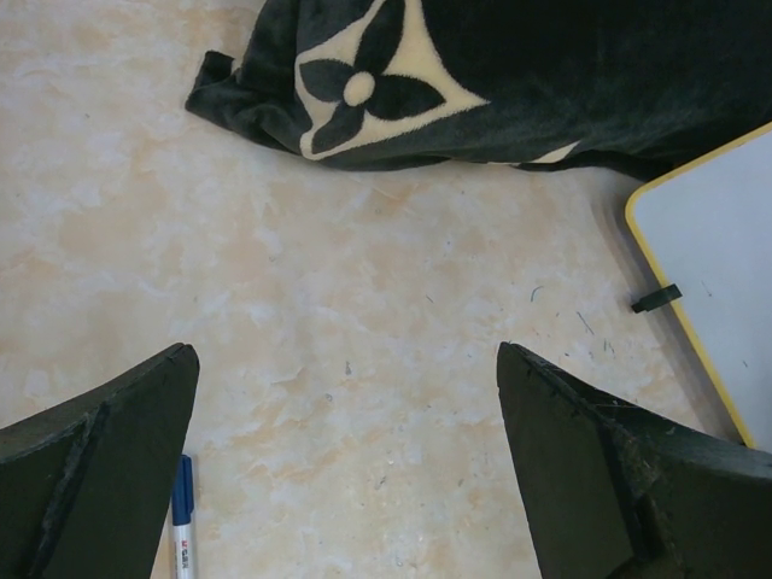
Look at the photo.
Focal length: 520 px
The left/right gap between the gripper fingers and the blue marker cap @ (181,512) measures 0.097 m left.
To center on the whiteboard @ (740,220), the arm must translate right.
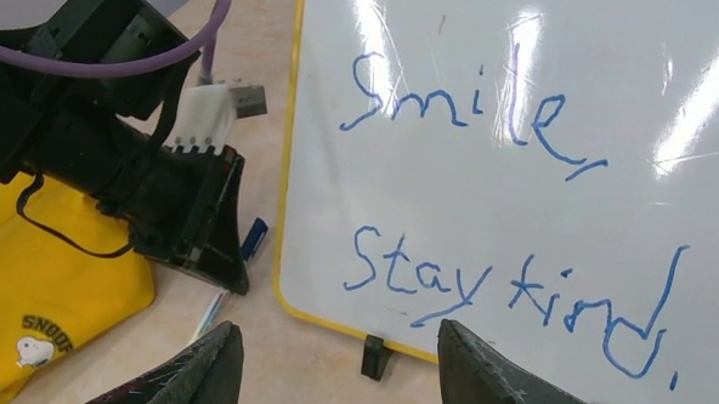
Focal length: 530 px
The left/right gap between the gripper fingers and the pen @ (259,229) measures 0.085 m left.
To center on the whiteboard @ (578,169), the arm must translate right.
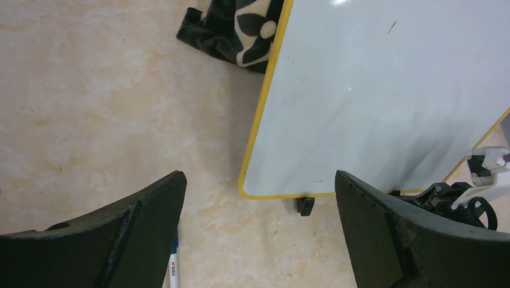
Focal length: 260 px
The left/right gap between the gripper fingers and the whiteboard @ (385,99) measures 0.134 m right.
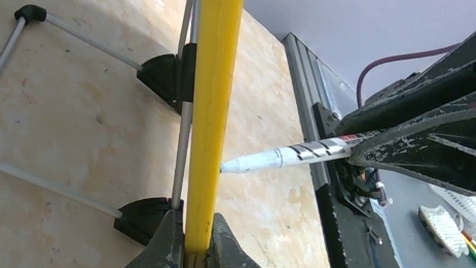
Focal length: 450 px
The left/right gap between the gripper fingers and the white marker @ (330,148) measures 0.064 m right.
